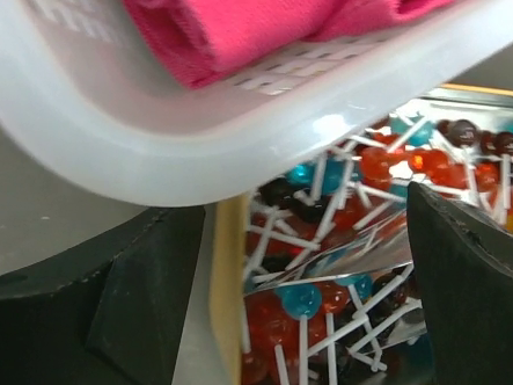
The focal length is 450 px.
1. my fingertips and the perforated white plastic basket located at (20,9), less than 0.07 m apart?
No
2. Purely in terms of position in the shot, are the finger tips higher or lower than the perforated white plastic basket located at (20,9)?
Lower
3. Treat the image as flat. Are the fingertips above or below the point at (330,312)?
Above
